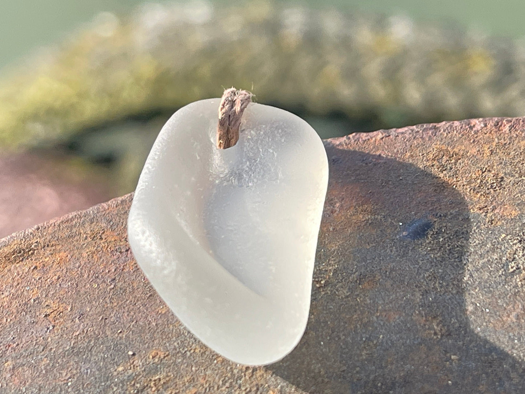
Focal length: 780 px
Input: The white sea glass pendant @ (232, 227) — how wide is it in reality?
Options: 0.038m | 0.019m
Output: 0.019m
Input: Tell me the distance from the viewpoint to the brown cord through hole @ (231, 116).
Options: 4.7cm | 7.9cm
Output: 7.9cm
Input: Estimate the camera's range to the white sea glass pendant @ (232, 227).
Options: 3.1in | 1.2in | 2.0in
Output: 3.1in
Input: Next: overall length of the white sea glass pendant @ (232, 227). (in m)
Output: 0.026m
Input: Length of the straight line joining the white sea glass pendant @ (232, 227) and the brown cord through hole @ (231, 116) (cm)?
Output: 1.1cm
